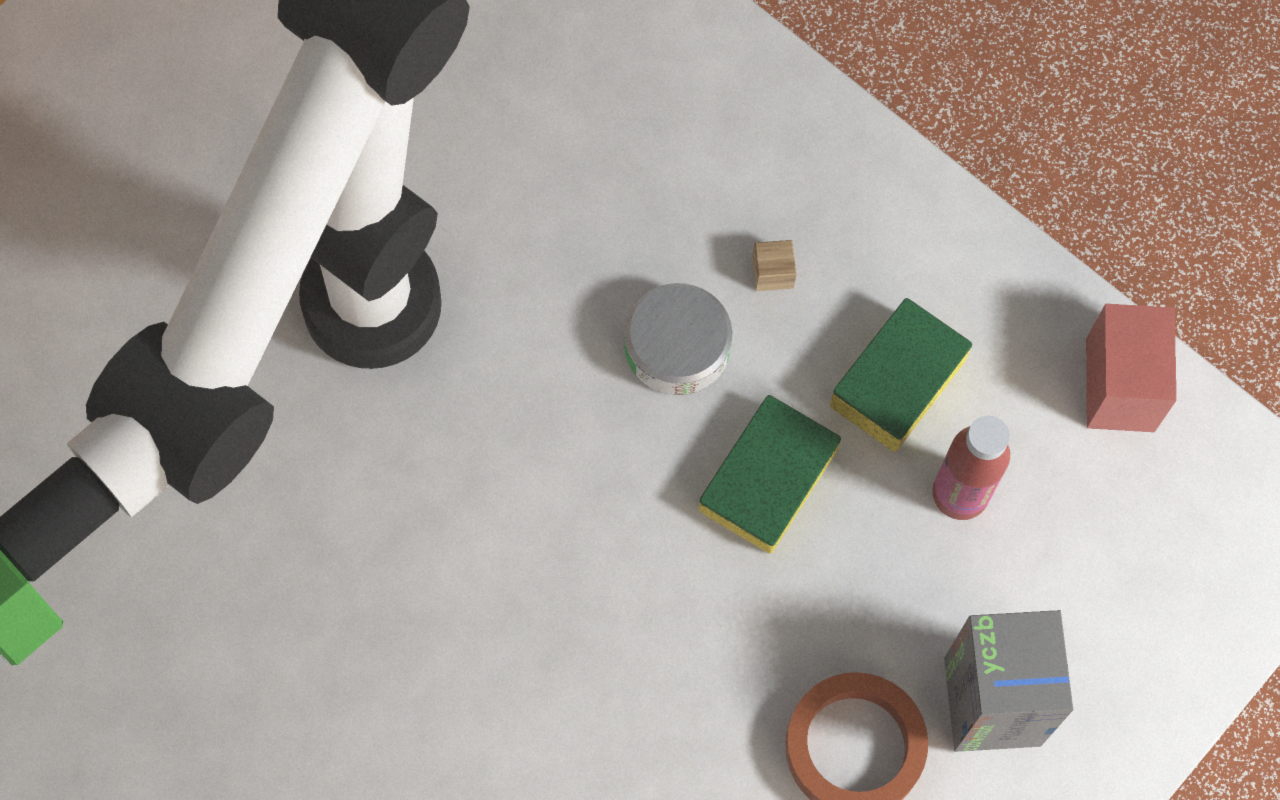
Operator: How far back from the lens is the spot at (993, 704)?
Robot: 169 centimeters
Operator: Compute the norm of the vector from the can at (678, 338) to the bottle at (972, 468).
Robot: 26 centimeters
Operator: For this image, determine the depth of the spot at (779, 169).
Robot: 197 centimeters
